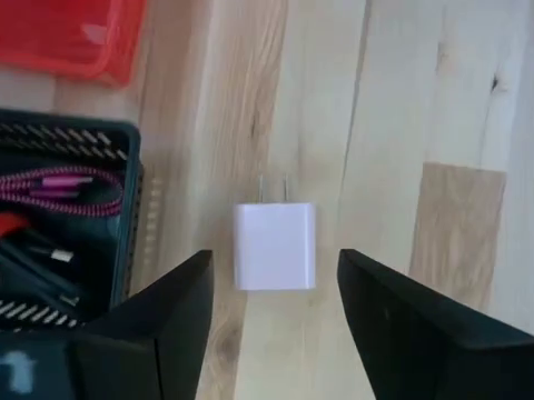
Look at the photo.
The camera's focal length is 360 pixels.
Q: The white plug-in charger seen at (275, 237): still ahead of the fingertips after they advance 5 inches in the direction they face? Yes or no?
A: No
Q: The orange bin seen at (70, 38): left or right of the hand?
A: left
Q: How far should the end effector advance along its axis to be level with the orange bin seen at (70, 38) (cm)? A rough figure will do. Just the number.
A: 13
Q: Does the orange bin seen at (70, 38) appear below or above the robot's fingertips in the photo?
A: Above
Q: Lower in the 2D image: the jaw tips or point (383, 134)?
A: The jaw tips
